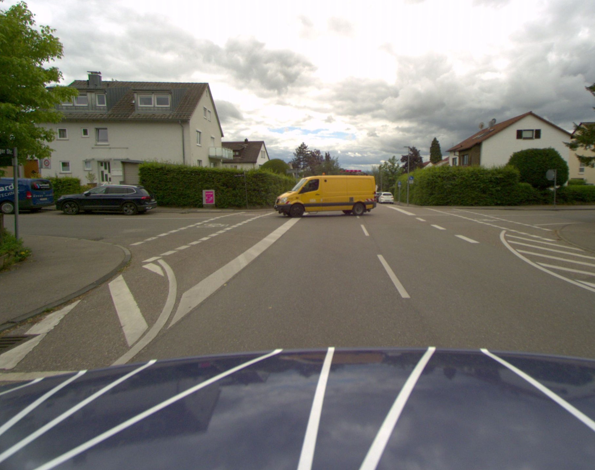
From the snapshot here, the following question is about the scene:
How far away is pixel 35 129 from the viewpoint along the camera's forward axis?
29.1ft

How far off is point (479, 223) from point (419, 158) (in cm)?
6325

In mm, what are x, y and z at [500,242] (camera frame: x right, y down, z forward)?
(7018, 269, 9573)

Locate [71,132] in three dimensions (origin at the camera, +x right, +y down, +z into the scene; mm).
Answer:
(-18683, -8794, 26569)

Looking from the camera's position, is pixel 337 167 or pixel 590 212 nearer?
pixel 590 212

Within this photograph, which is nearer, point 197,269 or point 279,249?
point 197,269

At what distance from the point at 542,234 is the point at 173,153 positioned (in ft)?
88.9

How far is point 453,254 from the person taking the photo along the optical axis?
26.2 feet

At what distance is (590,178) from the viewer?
35.3 metres

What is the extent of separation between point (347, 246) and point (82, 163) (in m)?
27.4

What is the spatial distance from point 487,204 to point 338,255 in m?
21.7

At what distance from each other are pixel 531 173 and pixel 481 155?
26.2ft

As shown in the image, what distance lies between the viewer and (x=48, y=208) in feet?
60.0

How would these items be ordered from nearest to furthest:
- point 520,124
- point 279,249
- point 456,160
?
point 279,249, point 520,124, point 456,160

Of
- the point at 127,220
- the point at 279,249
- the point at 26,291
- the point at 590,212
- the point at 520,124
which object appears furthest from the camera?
the point at 520,124

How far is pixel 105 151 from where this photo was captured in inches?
1061

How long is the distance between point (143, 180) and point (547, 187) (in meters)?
34.2

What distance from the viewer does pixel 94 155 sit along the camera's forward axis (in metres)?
27.0

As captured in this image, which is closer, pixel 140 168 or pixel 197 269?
pixel 197 269

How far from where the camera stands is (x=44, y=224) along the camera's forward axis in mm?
15414

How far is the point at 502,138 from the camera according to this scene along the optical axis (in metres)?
29.6

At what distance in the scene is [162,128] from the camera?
26443 mm

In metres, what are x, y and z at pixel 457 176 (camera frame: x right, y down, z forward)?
(14.35, -5.12, 24.54)
